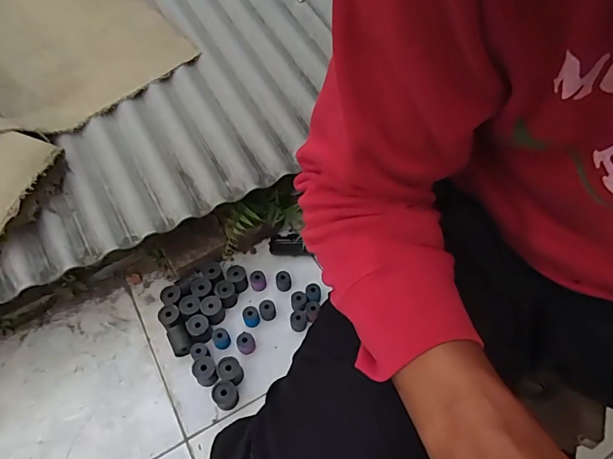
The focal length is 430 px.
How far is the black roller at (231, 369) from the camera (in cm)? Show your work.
Opposite edges: (234, 357), (234, 385)
Physical span ≈ 5.4 cm
Apparent span = 385 - 357 = 28 px
Distance from the camera = focal length * physical span / apparent span = 430 * 5.4 / 28 = 82.9 cm
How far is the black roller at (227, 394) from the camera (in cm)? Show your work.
Opposite edges: (225, 380), (225, 410)
Physical span ≈ 5.7 cm
Apparent span = 410 - 380 = 30 px
Distance from the camera = focal length * physical span / apparent span = 430 * 5.7 / 30 = 81.7 cm
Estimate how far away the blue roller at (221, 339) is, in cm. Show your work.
Opposite edges: (221, 328), (221, 350)
Physical span ≈ 4.5 cm
Apparent span = 350 - 328 = 22 px
Distance from the camera = focal length * physical span / apparent span = 430 * 4.5 / 22 = 88.0 cm
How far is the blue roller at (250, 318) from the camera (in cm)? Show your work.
Opposite edges: (251, 306), (251, 328)
Physical span ≈ 4.6 cm
Apparent span = 328 - 306 = 22 px
Distance from the camera = focal length * physical span / apparent span = 430 * 4.6 / 22 = 89.9 cm
